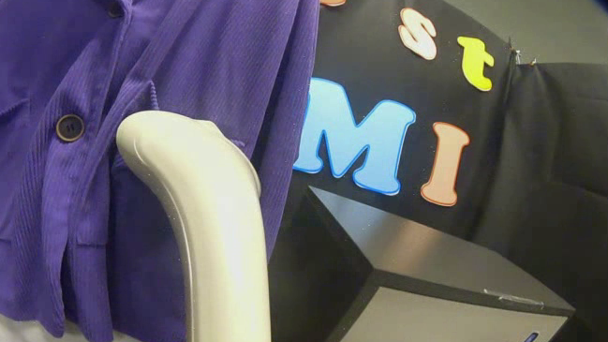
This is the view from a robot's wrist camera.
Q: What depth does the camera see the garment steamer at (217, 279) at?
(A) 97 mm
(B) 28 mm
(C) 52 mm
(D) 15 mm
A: A
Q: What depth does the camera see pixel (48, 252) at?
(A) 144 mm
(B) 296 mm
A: A
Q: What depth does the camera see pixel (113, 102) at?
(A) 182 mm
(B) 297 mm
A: A
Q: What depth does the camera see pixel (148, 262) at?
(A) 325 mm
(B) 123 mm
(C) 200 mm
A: C
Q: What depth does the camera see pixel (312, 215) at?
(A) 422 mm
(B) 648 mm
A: A
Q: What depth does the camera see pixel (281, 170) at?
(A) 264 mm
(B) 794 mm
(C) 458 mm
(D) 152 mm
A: A
